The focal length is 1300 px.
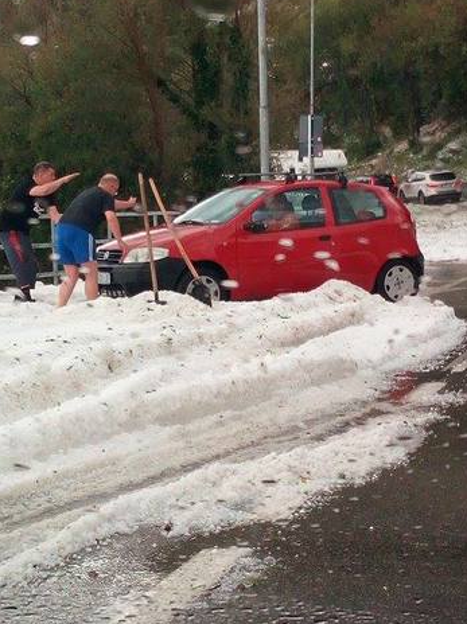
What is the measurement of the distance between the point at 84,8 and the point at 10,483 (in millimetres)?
29734

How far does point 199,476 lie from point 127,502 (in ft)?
1.99

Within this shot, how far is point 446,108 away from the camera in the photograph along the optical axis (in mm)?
72825

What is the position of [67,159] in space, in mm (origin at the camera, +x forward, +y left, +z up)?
(33273, 4227, 3900)

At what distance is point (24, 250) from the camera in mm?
15720

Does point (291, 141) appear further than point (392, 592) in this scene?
Yes

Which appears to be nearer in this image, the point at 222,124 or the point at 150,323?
the point at 150,323

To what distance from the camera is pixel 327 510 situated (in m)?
6.04

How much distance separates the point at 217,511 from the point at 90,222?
8.88m

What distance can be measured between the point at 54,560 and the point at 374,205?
11058 mm

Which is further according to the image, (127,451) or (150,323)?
(150,323)

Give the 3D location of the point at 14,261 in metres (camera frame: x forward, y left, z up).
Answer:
(15.77, 2.64, 0.61)

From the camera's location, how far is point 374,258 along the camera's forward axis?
15.7 metres

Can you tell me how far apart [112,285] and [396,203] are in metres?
3.71

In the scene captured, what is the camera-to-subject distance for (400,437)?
7.76m

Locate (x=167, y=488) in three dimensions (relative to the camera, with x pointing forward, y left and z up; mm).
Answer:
(6361, 318, -855)

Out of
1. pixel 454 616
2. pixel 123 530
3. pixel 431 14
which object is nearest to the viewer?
pixel 454 616

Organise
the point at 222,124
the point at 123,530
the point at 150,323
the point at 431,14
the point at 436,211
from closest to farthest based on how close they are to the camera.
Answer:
the point at 123,530 → the point at 150,323 → the point at 222,124 → the point at 436,211 → the point at 431,14

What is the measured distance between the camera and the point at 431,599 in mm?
4743

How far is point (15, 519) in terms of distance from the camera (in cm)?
595

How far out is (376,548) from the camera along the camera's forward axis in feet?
17.9

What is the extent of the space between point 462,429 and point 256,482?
6.55ft

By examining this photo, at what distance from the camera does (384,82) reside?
256 ft
